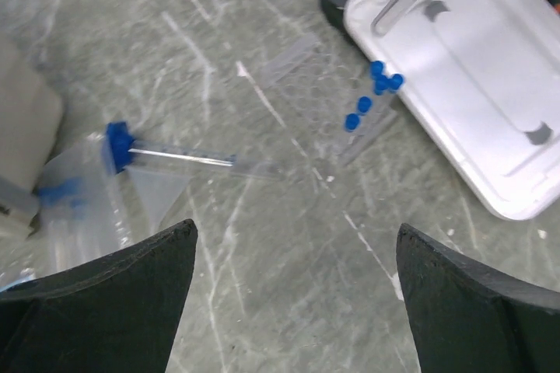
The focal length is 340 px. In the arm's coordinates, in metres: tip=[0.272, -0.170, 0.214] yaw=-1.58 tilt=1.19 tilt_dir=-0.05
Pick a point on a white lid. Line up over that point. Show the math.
White lid: at (509, 79)
Where the gripper would land: (287, 263)
Error right in the image ≈ 0.240 m
Error up in the image ≈ 0.200 m
Image right, in the arm's axes = (cos(yaw), sin(yaw)) = (cos(-1.58), sin(-1.58)) = (-0.009, -1.000)
Image up, in the arm's axes = (-sin(yaw), cos(yaw)) = (1.000, -0.009)
Move = error right × image right + error up × image up = 0.240 × (-0.009, -1.000) + 0.200 × (1.000, -0.009) = (0.198, -0.242) m
New position = tip + move = (0.272, -0.170) + (0.198, -0.242) = (0.470, -0.412) m
Distance to move = √(0.198² + (-0.242)²) = 0.313 m
Lined up before moving (within 0.02 m)? 0.313 ≥ 0.02, so no
